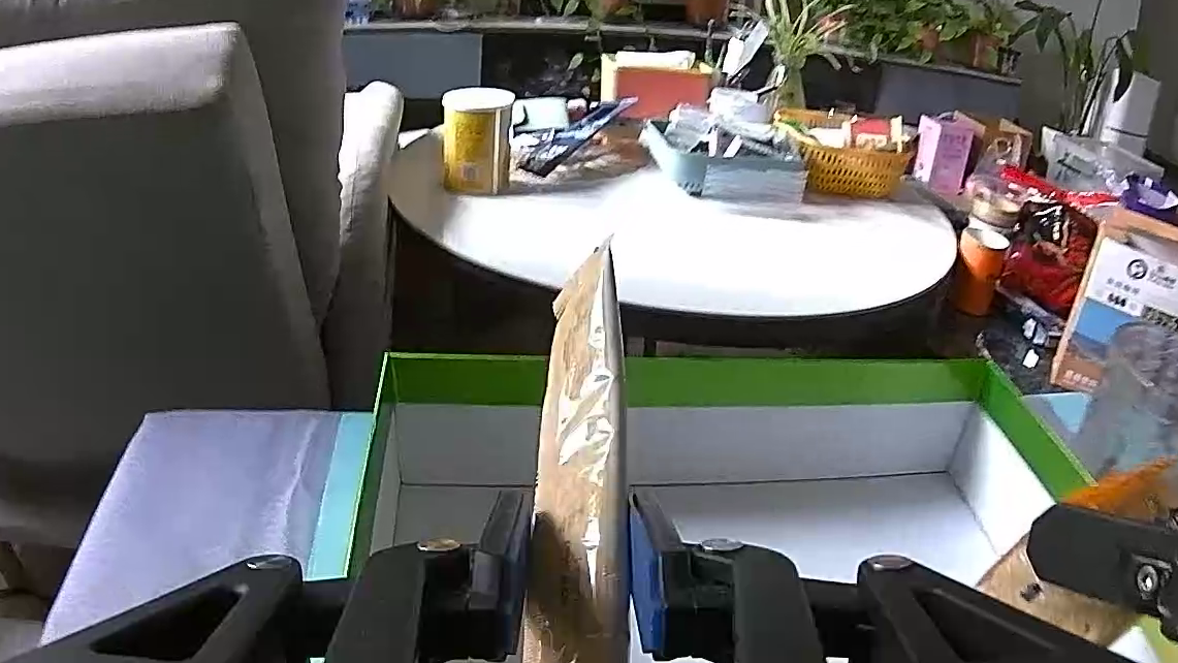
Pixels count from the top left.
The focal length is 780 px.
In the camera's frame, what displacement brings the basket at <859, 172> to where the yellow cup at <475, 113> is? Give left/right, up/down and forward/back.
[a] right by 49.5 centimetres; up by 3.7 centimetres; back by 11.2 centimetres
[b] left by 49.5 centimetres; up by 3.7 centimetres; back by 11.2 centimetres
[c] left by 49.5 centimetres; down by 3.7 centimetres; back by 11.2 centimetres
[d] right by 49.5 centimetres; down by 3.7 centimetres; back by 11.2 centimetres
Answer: b
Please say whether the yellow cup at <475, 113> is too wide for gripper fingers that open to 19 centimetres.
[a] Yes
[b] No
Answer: b
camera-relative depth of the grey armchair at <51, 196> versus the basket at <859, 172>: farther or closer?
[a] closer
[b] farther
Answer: a
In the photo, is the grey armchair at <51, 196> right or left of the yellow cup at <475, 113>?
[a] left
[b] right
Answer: a
